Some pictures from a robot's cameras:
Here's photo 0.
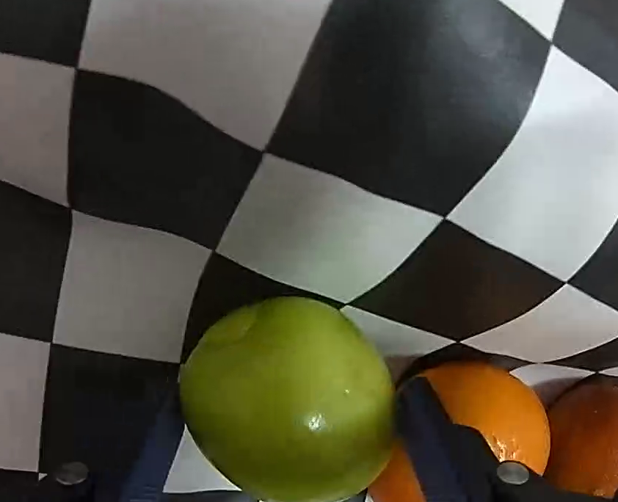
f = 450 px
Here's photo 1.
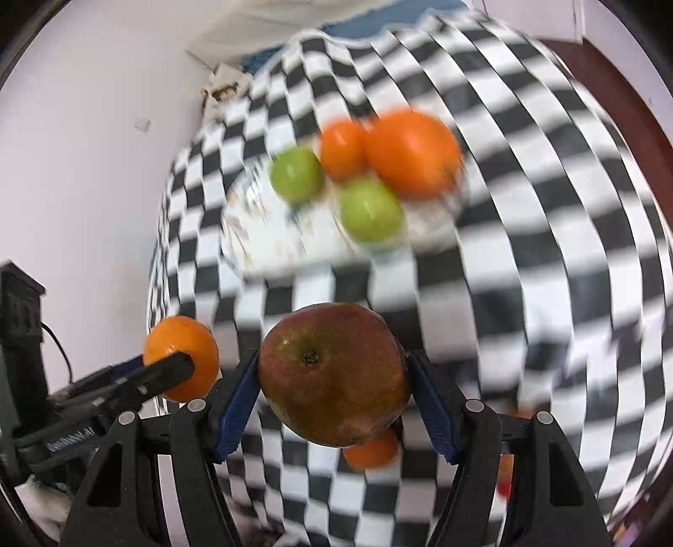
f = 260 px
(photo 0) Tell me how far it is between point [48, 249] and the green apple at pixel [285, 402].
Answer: 6.3 cm
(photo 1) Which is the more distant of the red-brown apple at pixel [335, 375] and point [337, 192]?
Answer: point [337, 192]
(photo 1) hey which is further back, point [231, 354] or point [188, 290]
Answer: point [188, 290]
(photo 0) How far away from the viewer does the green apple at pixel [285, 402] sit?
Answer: 8.7 cm
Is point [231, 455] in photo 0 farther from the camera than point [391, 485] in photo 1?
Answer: no
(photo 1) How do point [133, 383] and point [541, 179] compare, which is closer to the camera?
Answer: point [133, 383]
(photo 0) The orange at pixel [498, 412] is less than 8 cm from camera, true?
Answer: no
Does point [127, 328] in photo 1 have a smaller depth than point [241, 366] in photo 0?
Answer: no
